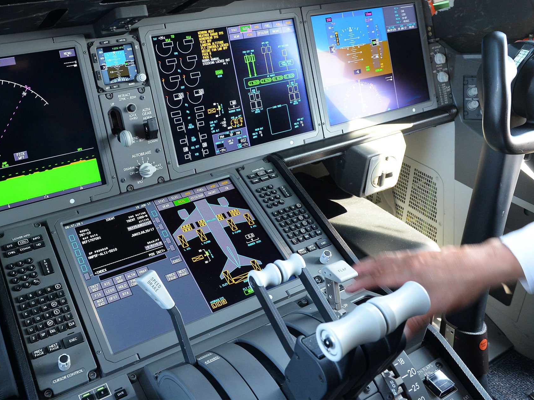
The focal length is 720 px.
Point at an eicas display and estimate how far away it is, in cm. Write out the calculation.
Location: (232, 87)
Edges: (165, 97), (303, 76)
Size in pixels = sqrt((303 - 165)^2 + (97 - 76)^2) = 140 px
Actual size ≈ 24.7 cm
Distance from the camera = focal length * actual size / size in pixels = 720 * 24.7 / 140 = 127.0 cm
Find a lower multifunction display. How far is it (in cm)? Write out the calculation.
Location: (177, 254)
Edges: (88, 287), (260, 227)
Size in pixels = sqrt((260 - 88)^2 + (287 - 227)^2) = 182 px
Actual size ≈ 28.2 cm
Distance from the camera = focal length * actual size / size in pixels = 720 * 28.2 / 182 = 111.6 cm
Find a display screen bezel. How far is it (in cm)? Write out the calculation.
Location: (191, 327)
Edges: (71, 285), (286, 244)
Size in pixels = sqrt((286 - 71)^2 + (285 - 244)^2) = 219 px
Actual size ≈ 32.8 cm
Distance from the camera = focal length * actual size / size in pixels = 720 * 32.8 / 219 = 107.8 cm
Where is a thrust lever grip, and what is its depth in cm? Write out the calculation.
Location: (372, 321)
Edges: (320, 348), (427, 292)
Size in pixels = sqrt((427 - 320)^2 + (348 - 292)^2) = 121 px
Actual size ≈ 11.7 cm
Distance from the camera = focal length * actual size / size in pixels = 720 * 11.7 / 121 = 69.6 cm
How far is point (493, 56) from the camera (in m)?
1.02
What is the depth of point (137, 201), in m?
1.16
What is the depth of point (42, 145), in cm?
110.9
